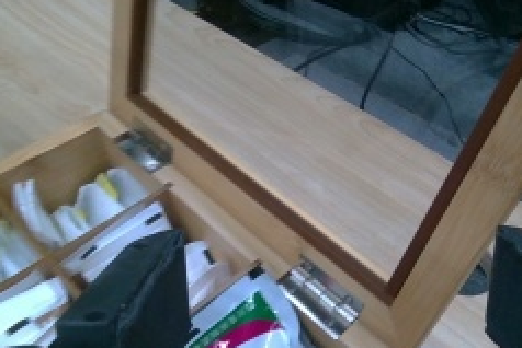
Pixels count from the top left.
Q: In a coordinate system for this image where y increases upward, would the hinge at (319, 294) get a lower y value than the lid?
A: yes
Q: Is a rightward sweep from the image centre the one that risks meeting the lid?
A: yes
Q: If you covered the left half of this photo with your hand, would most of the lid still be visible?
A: yes
